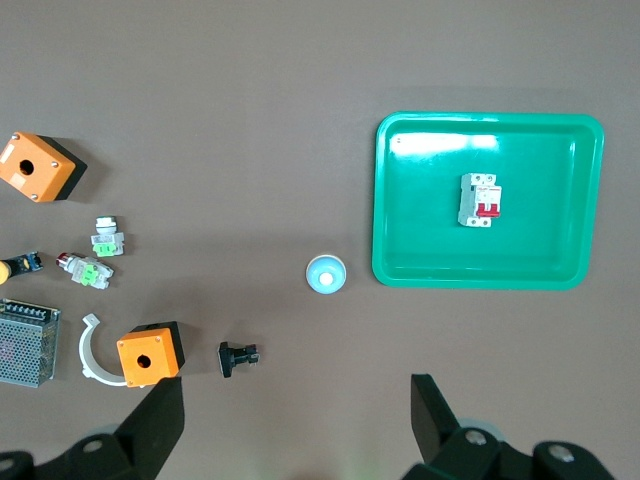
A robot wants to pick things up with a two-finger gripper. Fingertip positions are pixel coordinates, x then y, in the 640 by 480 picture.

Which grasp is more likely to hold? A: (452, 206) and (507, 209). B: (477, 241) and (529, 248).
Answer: A

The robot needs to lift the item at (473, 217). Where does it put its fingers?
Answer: [[455, 215], [503, 186]]

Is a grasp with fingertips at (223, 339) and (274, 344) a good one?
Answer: No

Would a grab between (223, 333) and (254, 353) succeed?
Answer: No

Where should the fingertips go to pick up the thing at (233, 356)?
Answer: [[213, 348], [264, 354]]

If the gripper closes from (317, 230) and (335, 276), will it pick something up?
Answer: No

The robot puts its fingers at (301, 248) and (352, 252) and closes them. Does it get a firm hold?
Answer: No

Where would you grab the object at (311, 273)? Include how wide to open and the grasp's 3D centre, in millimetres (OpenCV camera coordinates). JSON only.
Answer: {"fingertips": [[300, 270], [351, 273]], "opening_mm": 81, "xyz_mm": [6, 48, 618]}

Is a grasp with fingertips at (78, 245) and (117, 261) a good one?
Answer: No

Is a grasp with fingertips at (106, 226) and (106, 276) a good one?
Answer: No

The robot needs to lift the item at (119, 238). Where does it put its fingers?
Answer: [[108, 211], [123, 256]]

